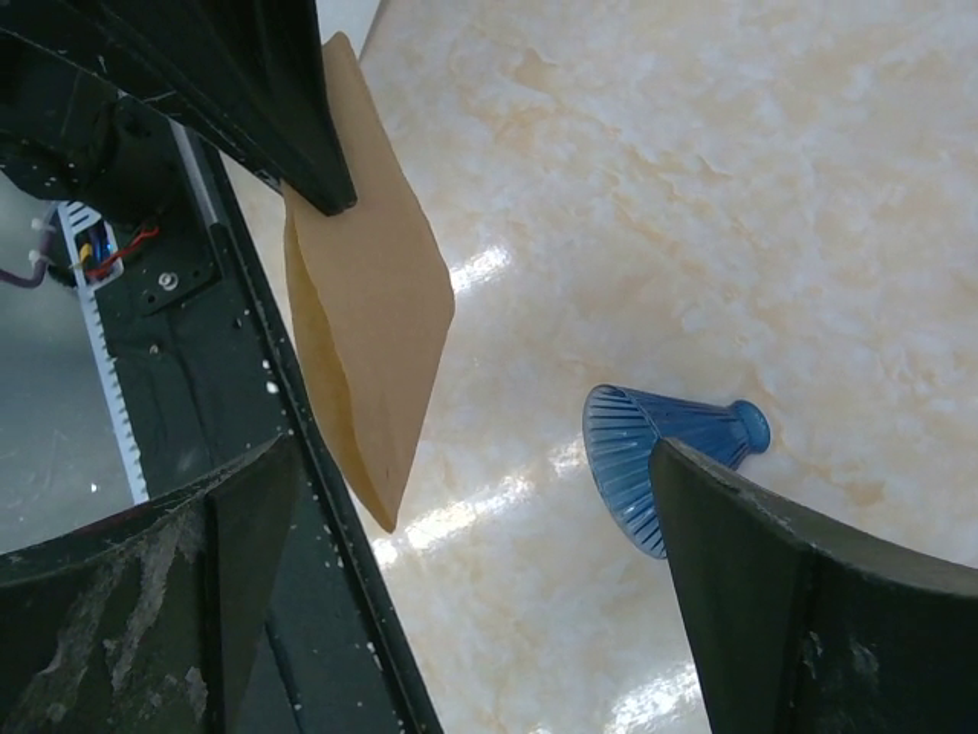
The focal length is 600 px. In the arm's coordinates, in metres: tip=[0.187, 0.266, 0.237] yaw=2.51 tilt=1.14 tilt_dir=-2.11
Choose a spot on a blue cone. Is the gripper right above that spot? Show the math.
Blue cone: at (627, 421)
Spot straight below the gripper: (550, 498)
Gap right in the image ≈ 0.047 m
Gap up in the image ≈ 0.043 m
Image right, in the arm's axes = (cos(yaw), sin(yaw)) = (cos(2.51), sin(2.51)) = (-0.807, 0.590)
Image up, in the arm's axes = (-sin(yaw), cos(yaw)) = (-0.590, -0.807)
Move = gap right · image right + gap up · image up = 0.047 · (-0.807, 0.590) + 0.043 · (-0.590, -0.807) = (-0.063, -0.007) m
New position = tip + move = (0.187, 0.266) + (-0.063, -0.007) = (0.124, 0.259) m
Length of the move = √((-0.063)² + (-0.007)²) = 0.063 m
Lined up (within 0.02 m)? 0.063 ≥ 0.02, so no
